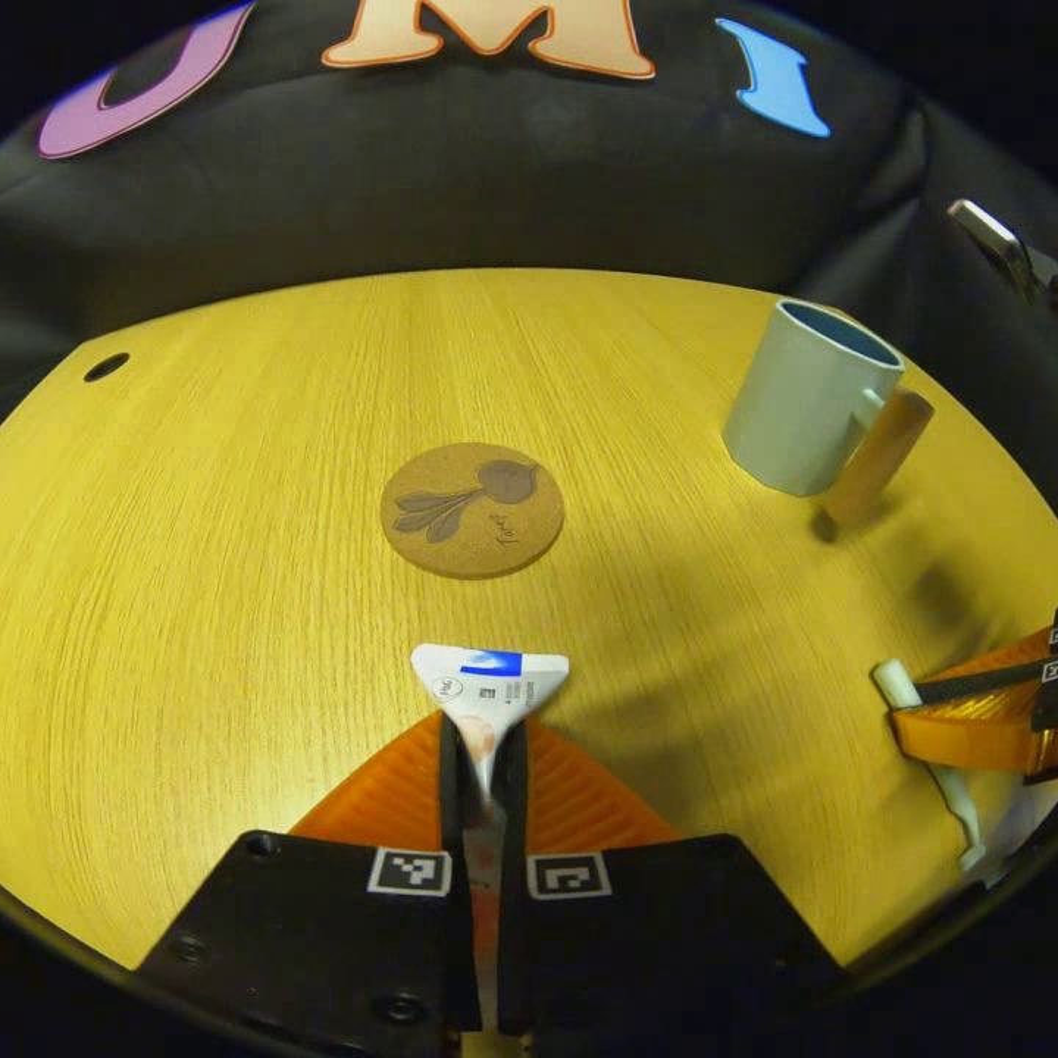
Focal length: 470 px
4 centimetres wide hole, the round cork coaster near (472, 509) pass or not no
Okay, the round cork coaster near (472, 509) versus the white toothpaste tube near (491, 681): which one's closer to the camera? the white toothpaste tube
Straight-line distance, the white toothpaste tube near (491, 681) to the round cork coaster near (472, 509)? about 109 millimetres
